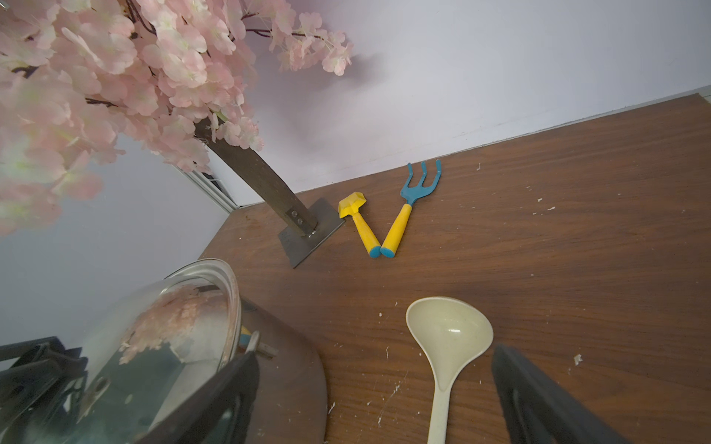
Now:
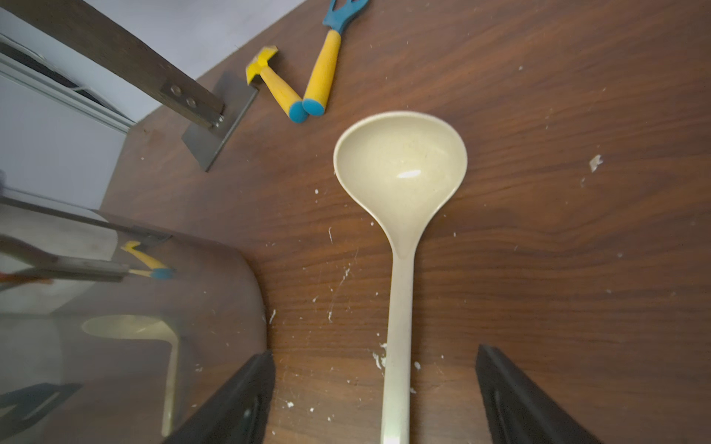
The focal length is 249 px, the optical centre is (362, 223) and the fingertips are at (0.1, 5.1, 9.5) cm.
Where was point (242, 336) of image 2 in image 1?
[302, 416]
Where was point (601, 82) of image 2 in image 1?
[582, 304]
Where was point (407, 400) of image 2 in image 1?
out of view
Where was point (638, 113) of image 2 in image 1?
[605, 333]
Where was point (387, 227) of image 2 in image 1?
[434, 364]
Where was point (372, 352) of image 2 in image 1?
out of view
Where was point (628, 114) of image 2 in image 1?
[599, 332]
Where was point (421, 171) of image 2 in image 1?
[461, 331]
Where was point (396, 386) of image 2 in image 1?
out of view
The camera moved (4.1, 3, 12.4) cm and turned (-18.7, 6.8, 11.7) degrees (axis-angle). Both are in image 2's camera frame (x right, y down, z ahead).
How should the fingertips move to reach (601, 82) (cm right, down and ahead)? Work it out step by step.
Match in image 1: (582, 304)
Lens distortion: small, but non-square pixels can throw off triangulation
Estimated depth ≈ 15.9 cm
Right of the camera ≈ 15.2 cm
Down from the camera ≈ -8.4 cm
Offset = (right, down, depth) - fingertips = (15.2, -8.4, 15.9) - (0.1, 5.1, 9.5) = (15.1, -13.5, 6.4) cm
Between the fingers? no
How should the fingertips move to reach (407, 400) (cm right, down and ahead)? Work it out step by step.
Match in image 1: out of view, so can't triangulate
Estimated depth ≈ 15.5 cm
Right of the camera ≈ 2.7 cm
Down from the camera ≈ 10.3 cm
Offset = (right, down, depth) - fingertips = (2.7, 10.3, 15.5) - (0.1, 5.1, 9.5) = (2.6, 5.2, 6.0) cm
Between the fingers? no
